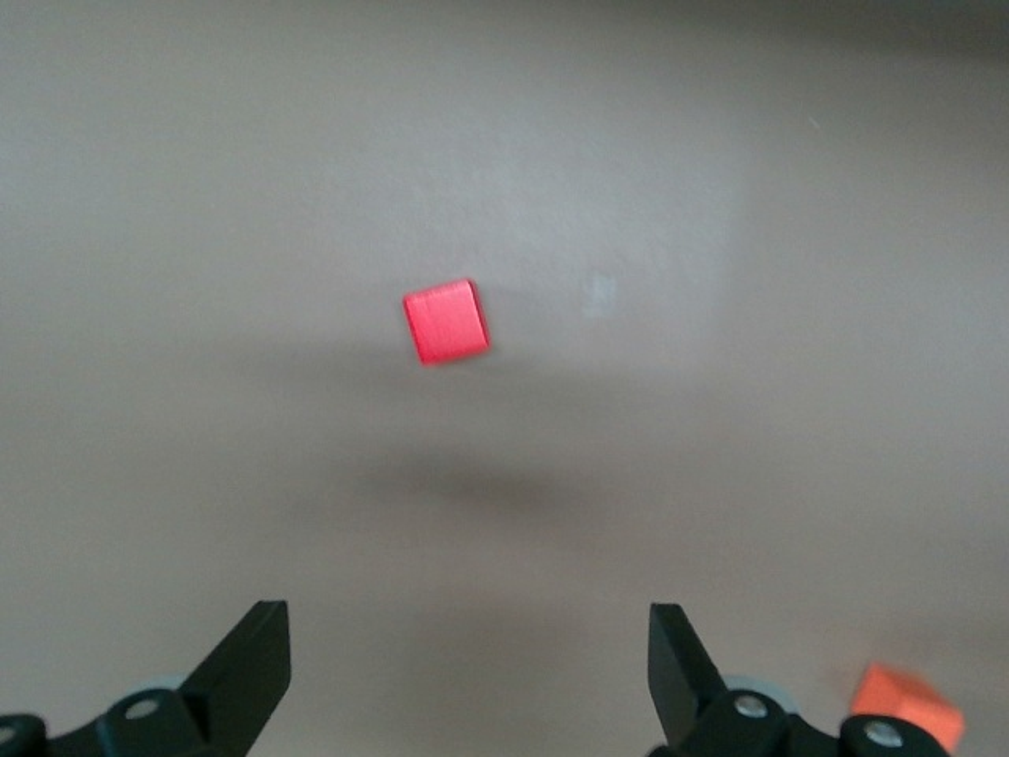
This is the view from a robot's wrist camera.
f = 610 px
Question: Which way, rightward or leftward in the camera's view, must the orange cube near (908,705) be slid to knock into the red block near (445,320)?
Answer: Leftward.

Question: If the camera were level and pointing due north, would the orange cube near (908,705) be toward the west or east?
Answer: East.

